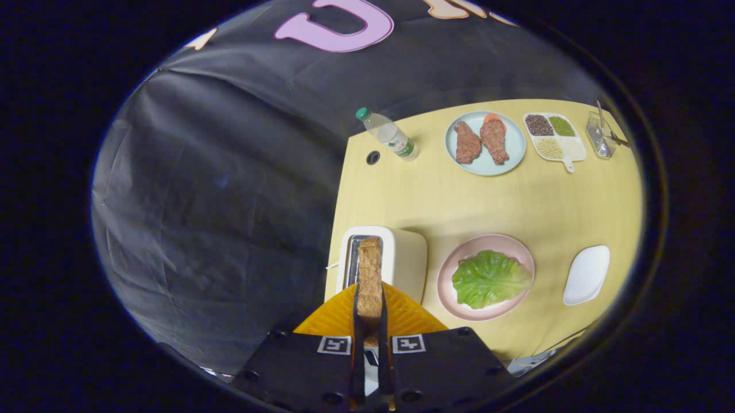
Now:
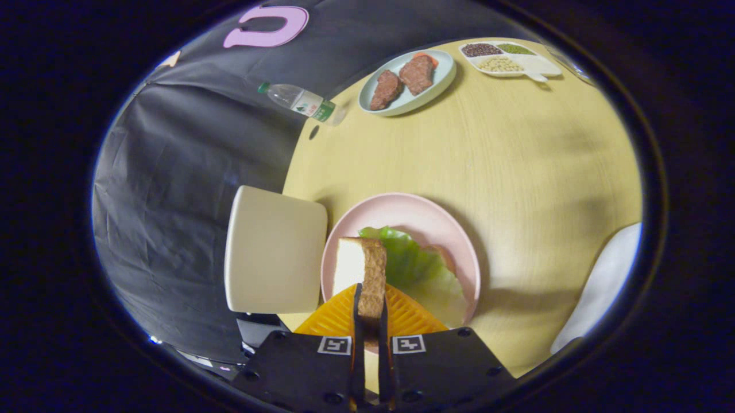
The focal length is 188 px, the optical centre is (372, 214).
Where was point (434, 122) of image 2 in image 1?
[508, 187]
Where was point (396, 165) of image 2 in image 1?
[485, 213]
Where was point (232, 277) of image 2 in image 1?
hidden
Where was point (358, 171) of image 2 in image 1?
[452, 211]
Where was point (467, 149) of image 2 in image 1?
[526, 210]
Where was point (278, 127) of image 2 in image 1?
[319, 141]
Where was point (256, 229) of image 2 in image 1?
[404, 262]
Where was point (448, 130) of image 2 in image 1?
[516, 196]
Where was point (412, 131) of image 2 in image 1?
[493, 190]
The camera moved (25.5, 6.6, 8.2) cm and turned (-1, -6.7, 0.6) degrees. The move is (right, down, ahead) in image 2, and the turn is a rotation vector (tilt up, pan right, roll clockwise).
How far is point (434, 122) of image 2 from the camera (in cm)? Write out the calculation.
Same point in image 1: (508, 187)
Lens distortion: too large to triangulate
Depth by eye ≈ 21.7 cm
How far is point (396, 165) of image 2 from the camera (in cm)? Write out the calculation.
Same point in image 1: (485, 213)
Lens distortion: too large to triangulate
Depth by eye ≈ 24.8 cm
